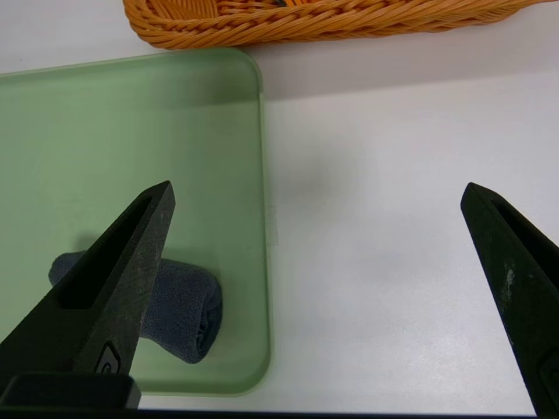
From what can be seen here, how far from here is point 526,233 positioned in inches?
3.44

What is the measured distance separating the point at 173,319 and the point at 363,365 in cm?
14.0

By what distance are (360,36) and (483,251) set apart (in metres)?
0.242

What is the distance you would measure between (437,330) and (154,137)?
267 mm

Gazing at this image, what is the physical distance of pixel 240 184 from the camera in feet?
0.986

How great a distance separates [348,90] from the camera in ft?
0.967

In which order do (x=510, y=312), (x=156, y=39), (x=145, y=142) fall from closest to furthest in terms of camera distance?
(x=510, y=312) → (x=156, y=39) → (x=145, y=142)

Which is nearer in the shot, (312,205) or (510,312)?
(510,312)

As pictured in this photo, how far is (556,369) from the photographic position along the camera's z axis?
0.227 feet

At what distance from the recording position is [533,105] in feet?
0.889

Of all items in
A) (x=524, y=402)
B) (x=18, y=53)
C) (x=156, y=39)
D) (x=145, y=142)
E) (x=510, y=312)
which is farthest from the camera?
(x=18, y=53)

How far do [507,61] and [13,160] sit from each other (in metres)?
0.416

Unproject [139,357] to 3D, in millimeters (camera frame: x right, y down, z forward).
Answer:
(-113, 119, 303)

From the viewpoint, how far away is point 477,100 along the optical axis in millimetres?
278

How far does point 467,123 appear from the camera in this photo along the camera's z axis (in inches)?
10.92

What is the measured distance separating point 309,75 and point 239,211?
0.398ft

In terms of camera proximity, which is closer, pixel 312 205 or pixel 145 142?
pixel 312 205

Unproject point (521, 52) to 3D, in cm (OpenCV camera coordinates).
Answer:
(17.9, -11.7, 27.6)

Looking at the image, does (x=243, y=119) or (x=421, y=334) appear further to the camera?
(x=243, y=119)

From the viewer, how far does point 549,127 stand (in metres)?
0.268

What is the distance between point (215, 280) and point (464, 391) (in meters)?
0.195

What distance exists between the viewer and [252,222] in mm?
297

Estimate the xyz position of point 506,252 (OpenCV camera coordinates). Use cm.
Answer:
(5.3, 1.0, 8.7)
